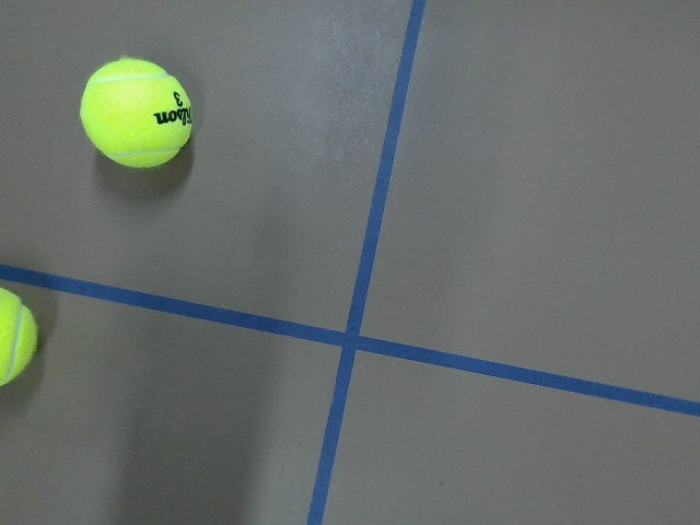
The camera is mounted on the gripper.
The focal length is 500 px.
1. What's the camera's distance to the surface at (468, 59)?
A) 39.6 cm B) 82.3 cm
A
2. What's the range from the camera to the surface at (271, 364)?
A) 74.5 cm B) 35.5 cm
B
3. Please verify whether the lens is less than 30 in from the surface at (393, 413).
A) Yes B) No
A
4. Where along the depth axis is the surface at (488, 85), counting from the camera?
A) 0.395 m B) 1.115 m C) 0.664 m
A
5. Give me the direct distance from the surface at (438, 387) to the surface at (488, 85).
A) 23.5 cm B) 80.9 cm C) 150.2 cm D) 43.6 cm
A
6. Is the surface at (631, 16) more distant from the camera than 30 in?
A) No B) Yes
A
